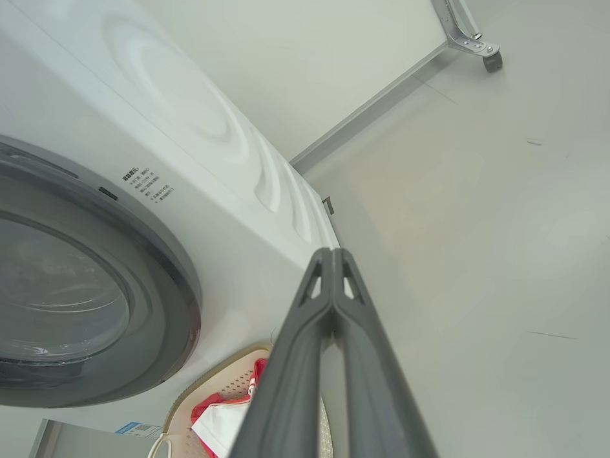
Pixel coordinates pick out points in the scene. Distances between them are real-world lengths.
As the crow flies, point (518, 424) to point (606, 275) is 23.1 centimetres.
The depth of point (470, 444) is 39.8 centimetres.
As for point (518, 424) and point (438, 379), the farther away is point (438, 379).
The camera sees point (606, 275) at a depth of 40.5 centimetres.
